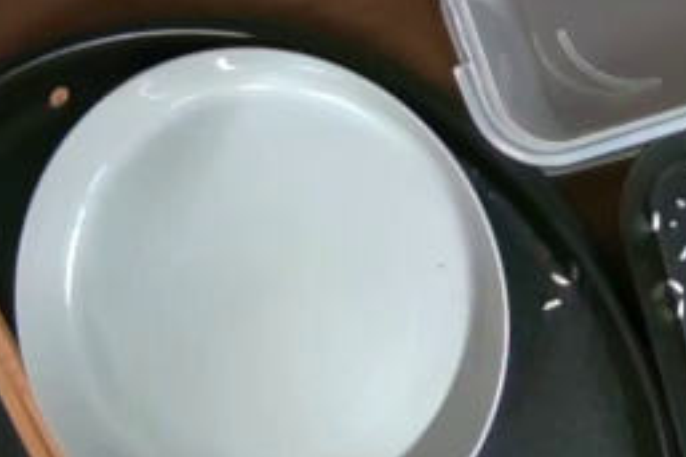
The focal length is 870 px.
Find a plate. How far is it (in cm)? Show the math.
Location: (260, 279)
Opposite edges: (17, 310), (505, 310)
Size in the image = 505 - 17 = 488 px
True size ≈ 18.3 cm
Distance = focal length · true size / size in the image = 870 · 18.3 / 488 = 32.6 cm
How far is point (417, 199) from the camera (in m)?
0.307
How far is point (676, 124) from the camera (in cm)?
28.0
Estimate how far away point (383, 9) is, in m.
0.309
